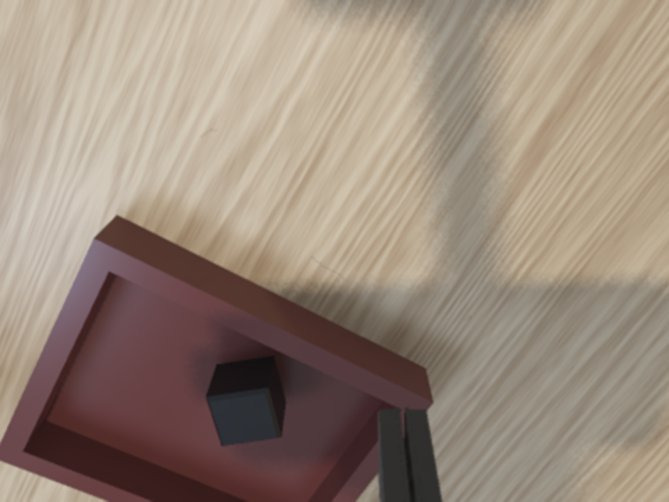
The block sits 5 cm from the gripper's fingertips.
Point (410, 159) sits 7 cm from the gripper's fingertips.
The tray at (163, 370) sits 9 cm from the gripper's fingertips.
